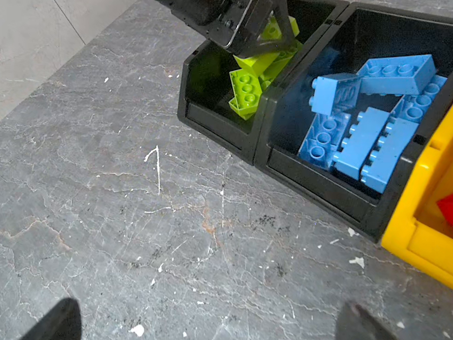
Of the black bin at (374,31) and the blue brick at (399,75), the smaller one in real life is the blue brick.
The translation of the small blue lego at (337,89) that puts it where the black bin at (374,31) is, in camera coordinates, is 5 centimeters right, 6 centimeters up and 2 centimeters forward.
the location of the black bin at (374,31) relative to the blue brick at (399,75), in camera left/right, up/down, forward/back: 2 centimeters left, 4 centimeters up and 1 centimeter forward
